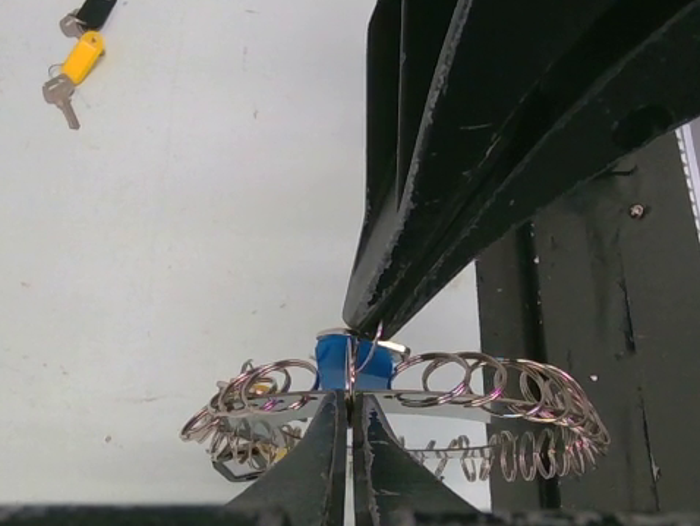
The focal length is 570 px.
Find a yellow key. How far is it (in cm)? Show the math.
Location: (90, 49)
Edges: (68, 77), (99, 34)
Apparent size = √((99 - 68)² + (77 - 34)²) = 53 px
True size ≈ 4.4 cm
Distance = focal length × true size / apparent size = 570 × 4.4 / 53 = 47.3 cm
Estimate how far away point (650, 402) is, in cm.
36.8
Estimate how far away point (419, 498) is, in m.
0.083
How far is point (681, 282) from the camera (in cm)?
39.2
